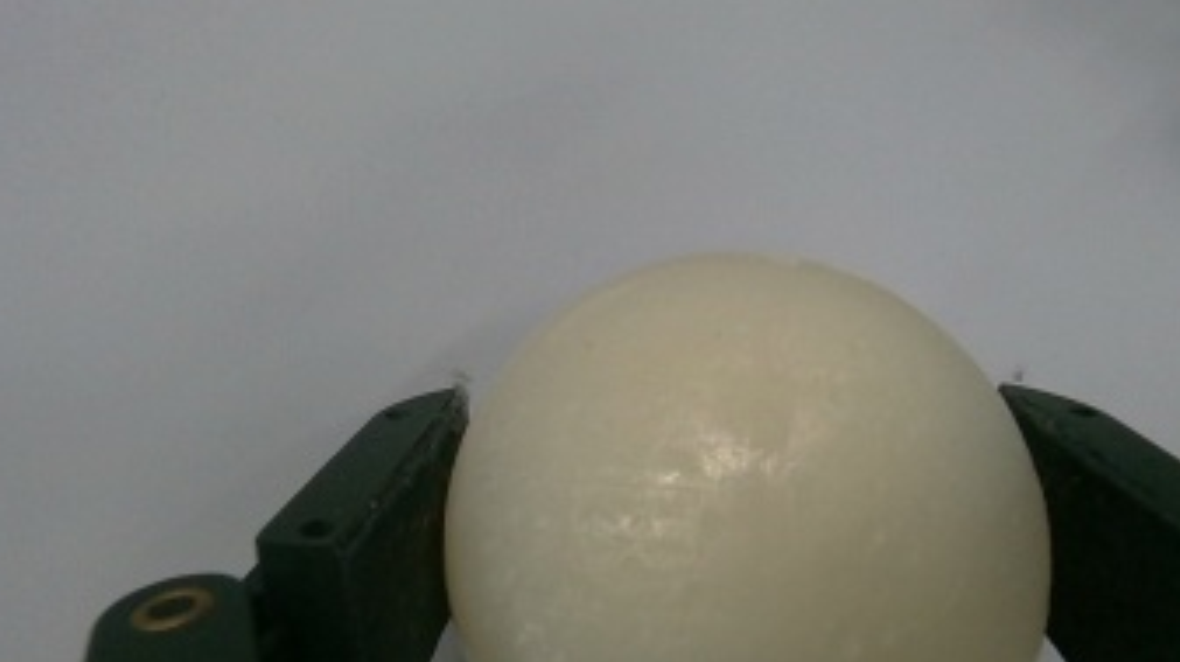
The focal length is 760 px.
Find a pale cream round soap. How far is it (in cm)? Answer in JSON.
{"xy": [747, 523], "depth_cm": 6.9}
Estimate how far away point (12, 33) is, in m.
0.146
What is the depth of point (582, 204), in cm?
13.7
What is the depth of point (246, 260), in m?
0.128
